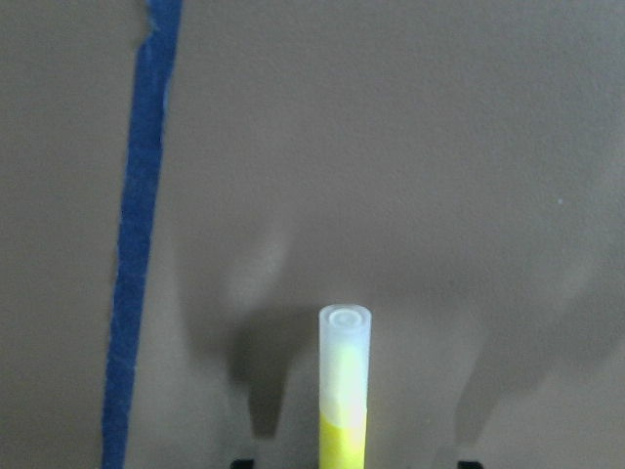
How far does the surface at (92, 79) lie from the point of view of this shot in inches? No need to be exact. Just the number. 5
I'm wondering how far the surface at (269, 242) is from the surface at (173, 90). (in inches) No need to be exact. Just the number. 2
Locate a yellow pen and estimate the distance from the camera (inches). (344, 392), 6 inches
